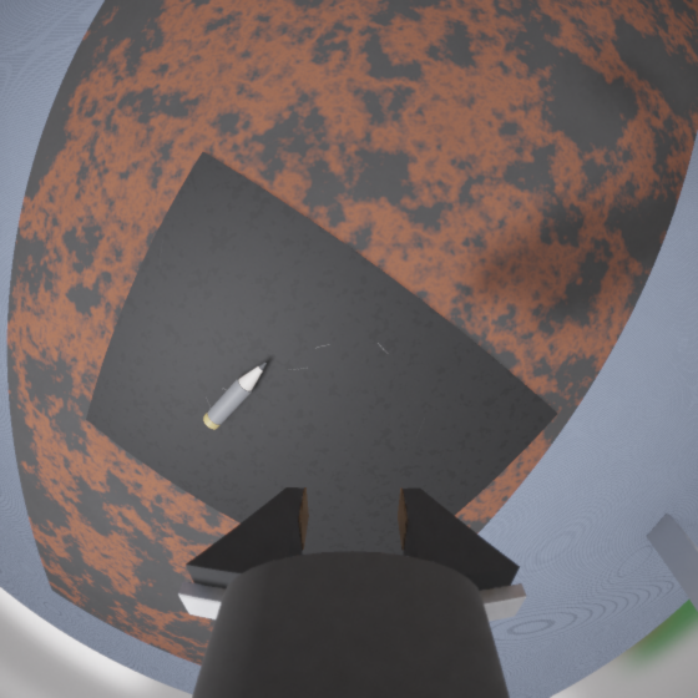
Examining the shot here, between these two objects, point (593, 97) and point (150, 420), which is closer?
point (593, 97)

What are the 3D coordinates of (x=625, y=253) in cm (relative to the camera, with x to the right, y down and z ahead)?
(26.2, -9.0, 26.3)

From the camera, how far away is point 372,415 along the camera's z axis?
31.8 cm

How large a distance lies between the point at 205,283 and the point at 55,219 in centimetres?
19.1

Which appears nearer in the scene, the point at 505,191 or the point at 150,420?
the point at 505,191

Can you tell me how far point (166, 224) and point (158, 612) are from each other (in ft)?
2.176

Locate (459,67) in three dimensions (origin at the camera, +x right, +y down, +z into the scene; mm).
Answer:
(89, -227, 219)

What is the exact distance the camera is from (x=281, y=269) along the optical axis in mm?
277

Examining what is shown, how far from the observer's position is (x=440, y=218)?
0.862 ft

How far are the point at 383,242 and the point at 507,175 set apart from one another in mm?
119

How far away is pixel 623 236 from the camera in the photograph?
25.8 cm

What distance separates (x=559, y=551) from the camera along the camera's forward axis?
1.323 meters

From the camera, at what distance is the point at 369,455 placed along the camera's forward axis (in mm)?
333

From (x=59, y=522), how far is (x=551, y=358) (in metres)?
0.732

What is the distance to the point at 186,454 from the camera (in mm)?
339

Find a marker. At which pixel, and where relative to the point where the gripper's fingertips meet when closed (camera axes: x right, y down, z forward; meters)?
(232, 398), offset (-0.102, -0.018, 0.164)

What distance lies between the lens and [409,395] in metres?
0.311

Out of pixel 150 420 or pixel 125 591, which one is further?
pixel 125 591
